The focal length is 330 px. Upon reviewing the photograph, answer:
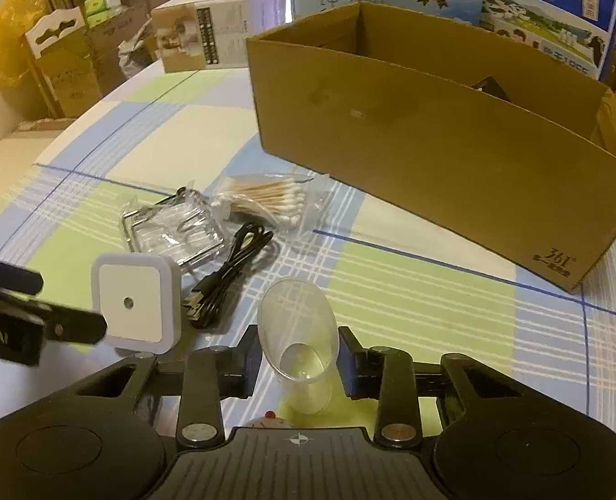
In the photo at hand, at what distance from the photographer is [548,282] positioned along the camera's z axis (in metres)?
0.24

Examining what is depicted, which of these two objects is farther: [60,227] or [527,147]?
[60,227]

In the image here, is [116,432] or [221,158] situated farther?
[221,158]

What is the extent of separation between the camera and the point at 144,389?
72 millimetres

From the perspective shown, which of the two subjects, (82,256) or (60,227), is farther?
(60,227)

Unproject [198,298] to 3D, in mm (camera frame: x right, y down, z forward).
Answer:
(-72, 32, 216)

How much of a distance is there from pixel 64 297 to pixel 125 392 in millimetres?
248

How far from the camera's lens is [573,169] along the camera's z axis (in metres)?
0.17

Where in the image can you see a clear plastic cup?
(300, 339)

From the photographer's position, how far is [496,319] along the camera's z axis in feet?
0.73

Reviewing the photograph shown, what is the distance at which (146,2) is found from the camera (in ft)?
4.25

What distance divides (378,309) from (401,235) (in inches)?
2.94

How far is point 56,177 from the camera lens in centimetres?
36.1

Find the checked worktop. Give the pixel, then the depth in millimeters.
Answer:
(391, 284), 248 millimeters

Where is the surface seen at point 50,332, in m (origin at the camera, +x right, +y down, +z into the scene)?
(-0.119, 0.038, 0.122)

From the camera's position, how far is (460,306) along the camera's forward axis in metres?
0.23

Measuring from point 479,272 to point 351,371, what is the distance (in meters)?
0.20

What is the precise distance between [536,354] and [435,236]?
0.13m

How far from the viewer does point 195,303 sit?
0.706 ft
